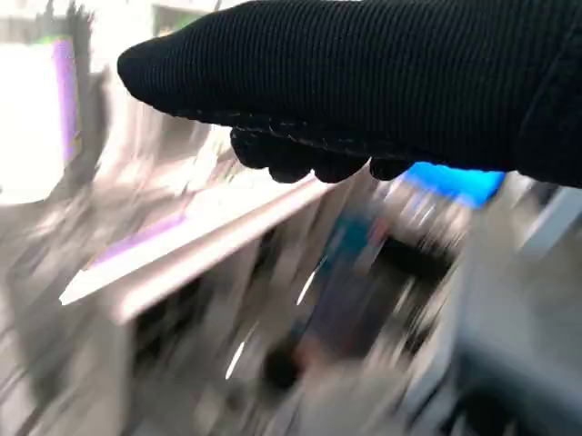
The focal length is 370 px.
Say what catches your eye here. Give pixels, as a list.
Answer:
- glove [364, 82]

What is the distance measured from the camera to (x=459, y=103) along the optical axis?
0.164 ft
